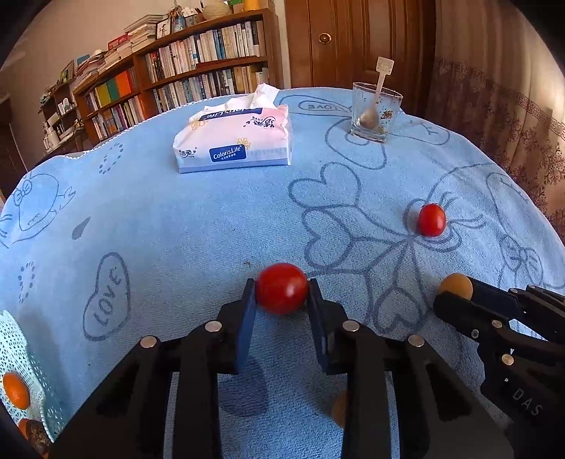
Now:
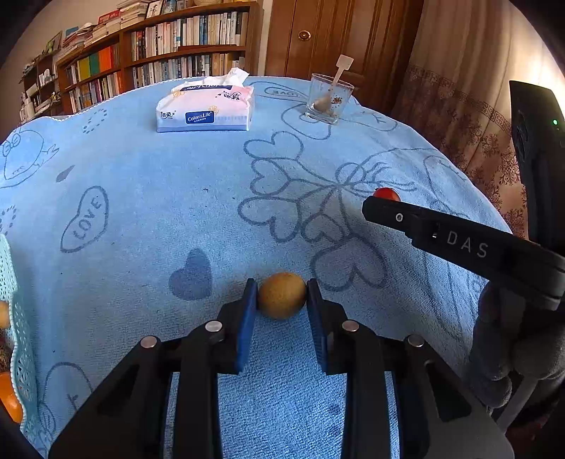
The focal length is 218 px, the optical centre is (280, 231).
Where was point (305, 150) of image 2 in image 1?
[363, 188]
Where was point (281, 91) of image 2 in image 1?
[317, 104]
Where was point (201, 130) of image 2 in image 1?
[231, 167]
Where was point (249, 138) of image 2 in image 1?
[293, 177]
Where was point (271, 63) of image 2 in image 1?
[296, 71]
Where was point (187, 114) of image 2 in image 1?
[211, 150]
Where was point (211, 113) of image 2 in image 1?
[241, 147]
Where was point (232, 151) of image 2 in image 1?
[275, 199]
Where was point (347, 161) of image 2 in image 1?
[412, 197]
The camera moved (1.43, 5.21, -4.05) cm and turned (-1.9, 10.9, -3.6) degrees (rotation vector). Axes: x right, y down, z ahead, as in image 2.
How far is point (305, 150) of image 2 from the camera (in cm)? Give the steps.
Match in image 1: (363, 188)
Lens distortion: too large to triangulate
Depth by eye ≈ 24.5 cm
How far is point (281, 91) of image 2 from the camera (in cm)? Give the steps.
Match in image 1: (317, 104)
Lens distortion: too large to triangulate
Depth by eye ≈ 38.8 cm
